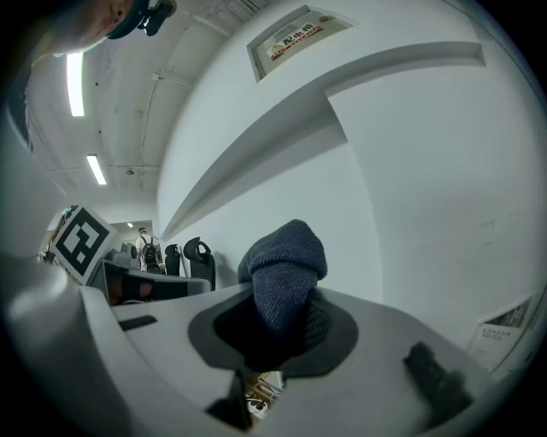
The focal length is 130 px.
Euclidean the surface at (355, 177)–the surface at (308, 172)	17.0 cm.
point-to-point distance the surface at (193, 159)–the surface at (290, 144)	71.5 cm.
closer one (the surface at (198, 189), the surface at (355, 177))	The surface at (355, 177).
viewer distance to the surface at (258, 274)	8.2 cm.
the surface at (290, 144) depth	50.2 cm.
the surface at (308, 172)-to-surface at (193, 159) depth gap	31.5 cm.
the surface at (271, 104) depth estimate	34.8 cm.
